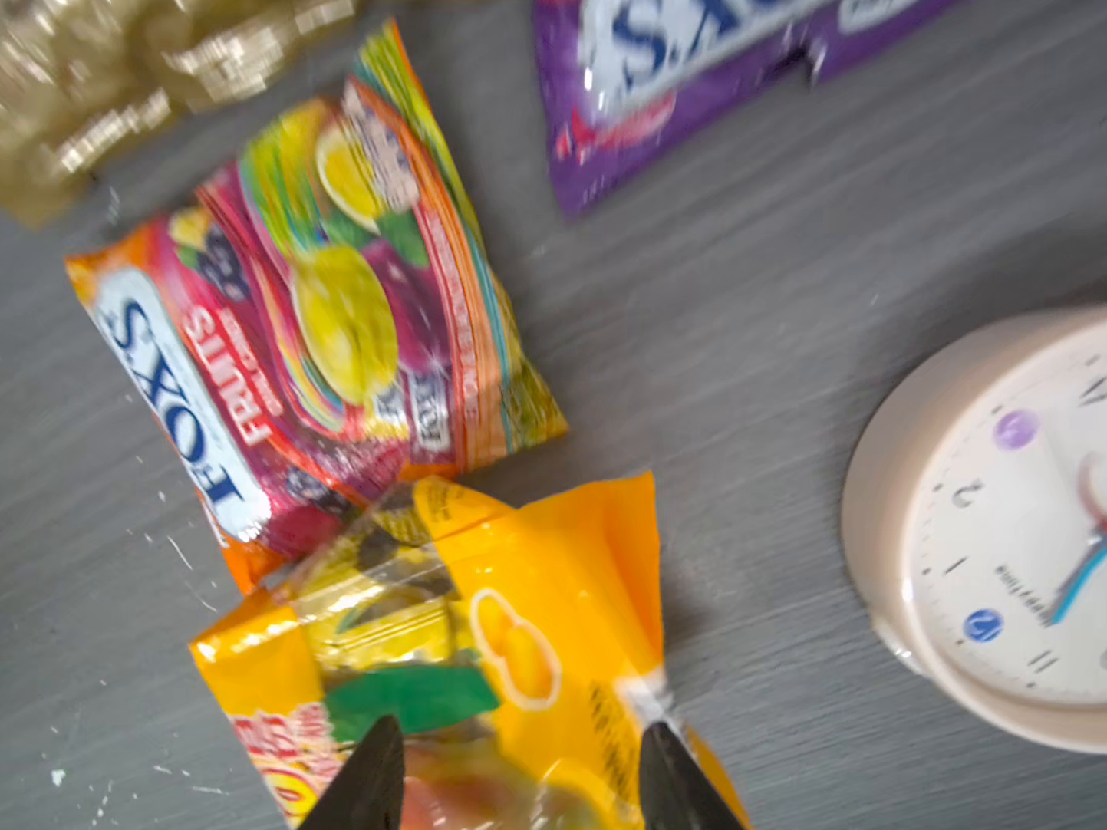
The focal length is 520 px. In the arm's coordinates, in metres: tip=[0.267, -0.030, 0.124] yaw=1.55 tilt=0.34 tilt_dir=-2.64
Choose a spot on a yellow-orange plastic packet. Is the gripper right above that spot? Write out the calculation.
Yellow-orange plastic packet: at (473, 616)
Where the gripper would land: (550, 659)
Gap right in the picture ≈ -0.019 m
Gap up in the picture ≈ 0.008 m
Picture right, in the arm's axes = (cos(yaw), sin(yaw)) = (cos(1.55), sin(1.55)) = (0.021, 1.000)
Picture up, in the arm's axes = (-sin(yaw), cos(yaw)) = (-1.000, 0.021)
Move = gap right · picture right + gap up · picture up = -0.019 · (0.021, 1.000) + 0.008 · (-1.000, 0.021) = (-0.008, -0.019) m
New position = tip + move = (0.267, -0.030) + (-0.008, -0.019) = (0.259, -0.049) m
Distance to move = √((-0.008)² + (-0.019)²) = 0.021 m
Lined up (within 0.02 m)? 0.021 ≥ 0.02, so no
